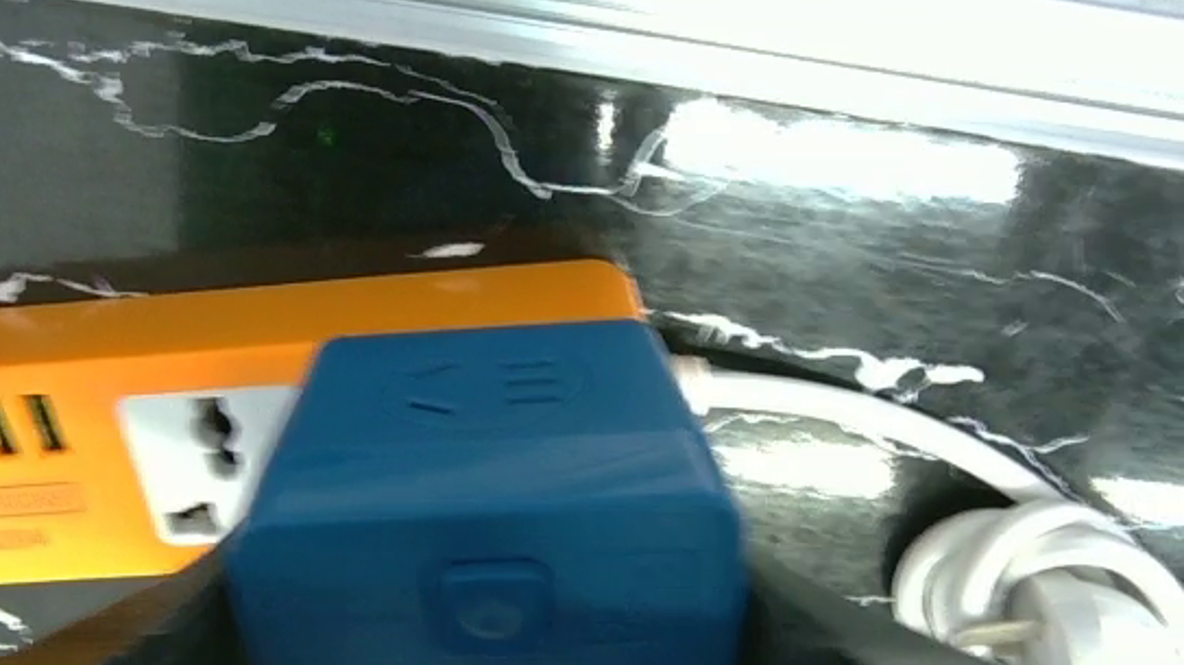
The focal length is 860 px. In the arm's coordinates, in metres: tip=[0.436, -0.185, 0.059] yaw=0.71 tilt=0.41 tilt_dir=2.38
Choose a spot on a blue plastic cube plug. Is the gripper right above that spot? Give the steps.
Blue plastic cube plug: at (482, 609)
Where the gripper would land: (484, 532)
Gap right in the image ~ 0.002 m
Gap up in the image ~ 0.018 m (as if seen from straight overhead; perspective puts the point's pixel below the landing spot)
Image right, in the arm's axes = (cos(yaw), sin(yaw)) = (cos(0.71), sin(0.71)) = (0.758, 0.652)
Image up, in the arm's axes = (-sin(yaw), cos(yaw)) = (-0.652, 0.758)
Move = gap right * image right + gap up * image up = 0.002 * (0.758, 0.652) + 0.018 * (-0.652, 0.758) = (-0.010, 0.015) m
New position = tip + move = (0.436, -0.185) + (-0.010, 0.015) = (0.426, -0.170) m
Distance to move = sqrt((-0.010)**2 + 0.015**2) = 0.018 m
Lined up (within 0.02 m)? 0.018 < 0.02, so yes
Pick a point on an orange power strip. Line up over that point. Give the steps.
Orange power strip: at (7, 445)
Where the gripper would land: (484, 532)
Gap right in the image ~ -0.090 m
Gap up in the image ~ 0.009 m
Image right, in the arm's axes = (cos(yaw), sin(yaw)) = (cos(0.71), sin(0.71)) = (0.758, 0.652)
Image up, in the arm's axes = (-sin(yaw), cos(yaw)) = (-0.652, 0.758)
Move = gap right * image right + gap up * image up = -0.090 * (0.758, 0.652) + 0.009 * (-0.652, 0.758) = (-0.074, -0.052) m
New position = tip + move = (0.436, -0.185) + (-0.074, -0.052) = (0.362, -0.237) m
Distance to move = sqrt((-0.074)**2 + (-0.052)**2) = 0.090 m
Lined up before moving (within 0.02 m)? 0.090 >= 0.02, so no
